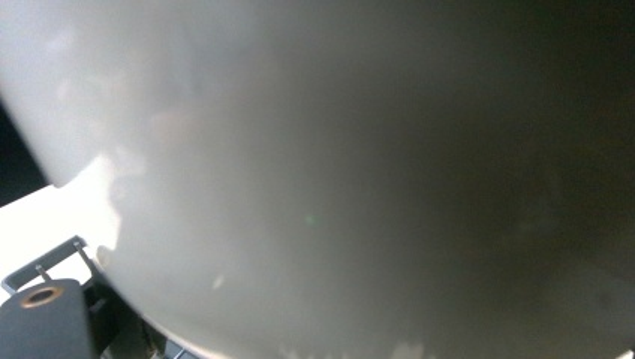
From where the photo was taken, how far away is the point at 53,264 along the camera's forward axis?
178 mm

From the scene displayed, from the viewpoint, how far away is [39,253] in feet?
1.072
